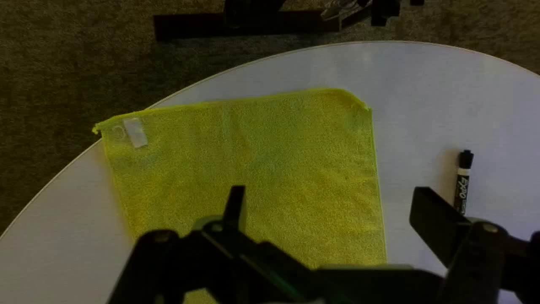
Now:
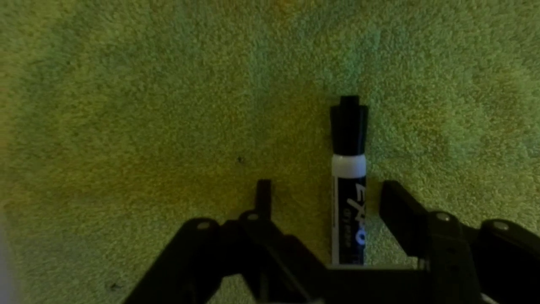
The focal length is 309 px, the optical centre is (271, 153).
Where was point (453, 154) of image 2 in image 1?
[308, 199]
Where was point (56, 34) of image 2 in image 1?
[161, 185]
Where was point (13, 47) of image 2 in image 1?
[145, 192]
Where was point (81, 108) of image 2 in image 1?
[172, 208]
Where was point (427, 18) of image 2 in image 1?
[289, 158]
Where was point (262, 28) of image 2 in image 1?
[234, 170]
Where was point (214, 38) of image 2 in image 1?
[218, 176]
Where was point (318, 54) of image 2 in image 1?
[255, 175]
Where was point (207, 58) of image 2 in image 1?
[217, 183]
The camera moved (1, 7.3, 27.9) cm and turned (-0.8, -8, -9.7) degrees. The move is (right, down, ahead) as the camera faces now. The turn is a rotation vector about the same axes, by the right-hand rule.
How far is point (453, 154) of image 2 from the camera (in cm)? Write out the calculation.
In image 1: (308, 199)
Lens distortion: small
Corrected for the turn = (308, 199) rotated by (0.8, 8, 9.7) degrees = (344, 205)
Shift in x = 344 - 453 = -109 px
Pixels from centre = 344 - 271 = 73 px
Depth = (focal length * move right - pixels from centre * move ahead) / shift = (309 * 1 - 73 * 27.9) / (-109) = (309 - 2036.7) / (-109) = -1727.7 / (-109) = 15.9 cm
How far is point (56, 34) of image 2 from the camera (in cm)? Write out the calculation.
In image 1: (161, 185)
Lens distortion: small
Corrected for the turn = (161, 185) rotated by (0.8, 8, 9.7) degrees = (204, 165)
Shift in x = 204 - 56 = 148 px
Pixels from centre = 204 - 271 = -67 px
Depth = (focal length * move right - pixels from centre * move ahead) / shift = (309 * 1 - (-67) * 27.9) / 148 = (309 - (-1869.3)) / 148 = 2178.3 / 148 = 14.7 cm
